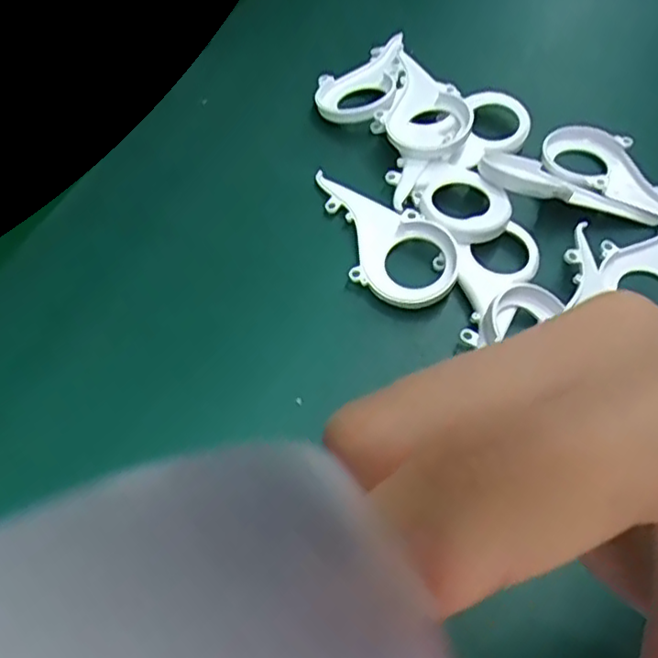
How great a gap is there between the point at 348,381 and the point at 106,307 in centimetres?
11.2

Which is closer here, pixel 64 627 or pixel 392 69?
pixel 64 627

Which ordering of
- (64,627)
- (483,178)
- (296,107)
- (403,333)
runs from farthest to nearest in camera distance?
(296,107) → (483,178) → (403,333) → (64,627)

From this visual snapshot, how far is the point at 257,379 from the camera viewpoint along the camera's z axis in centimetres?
28.2

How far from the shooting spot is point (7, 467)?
0.254 meters

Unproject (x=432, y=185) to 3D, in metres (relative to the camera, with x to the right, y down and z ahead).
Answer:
(0.052, -0.073, 0.335)

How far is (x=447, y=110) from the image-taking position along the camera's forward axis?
0.361 m

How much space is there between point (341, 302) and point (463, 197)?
9.8cm

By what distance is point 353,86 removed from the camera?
1.265 feet

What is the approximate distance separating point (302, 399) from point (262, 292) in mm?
59

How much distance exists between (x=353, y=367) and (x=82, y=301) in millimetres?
124

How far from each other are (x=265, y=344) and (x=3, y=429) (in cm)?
11.0

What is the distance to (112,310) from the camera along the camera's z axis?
0.293 m

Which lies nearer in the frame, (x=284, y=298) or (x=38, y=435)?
(x=38, y=435)

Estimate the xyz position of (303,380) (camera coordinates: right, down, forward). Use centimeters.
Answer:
(-1.1, 2.2, 28.4)

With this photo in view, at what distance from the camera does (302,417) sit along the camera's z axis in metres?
0.274

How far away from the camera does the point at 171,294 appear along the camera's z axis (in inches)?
11.92

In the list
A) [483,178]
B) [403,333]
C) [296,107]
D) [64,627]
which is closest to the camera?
[64,627]

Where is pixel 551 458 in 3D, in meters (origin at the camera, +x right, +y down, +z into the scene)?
(0.028, 0.016, 0.083)

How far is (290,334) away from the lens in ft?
0.973

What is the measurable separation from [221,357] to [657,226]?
230mm

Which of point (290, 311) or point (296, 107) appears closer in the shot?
point (290, 311)

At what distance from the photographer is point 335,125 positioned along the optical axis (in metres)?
0.373
